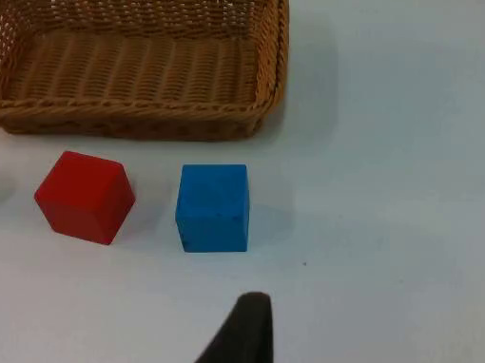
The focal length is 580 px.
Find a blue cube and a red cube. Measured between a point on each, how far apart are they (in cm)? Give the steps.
Blue cube: at (212, 207), depth ≈ 41.7 cm
Red cube: at (86, 198), depth ≈ 42.6 cm
Difference in the image plane ≈ 9.3 cm
Depth difference = 42.6 − 41.7 = 0.9 cm
Straight-line distance = √(difference in the image plane² + depth difference²) = √(9.3² + 0.9²) = 9.3 cm
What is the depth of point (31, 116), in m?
0.471
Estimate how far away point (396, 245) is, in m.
0.455
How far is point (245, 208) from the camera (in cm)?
42.8
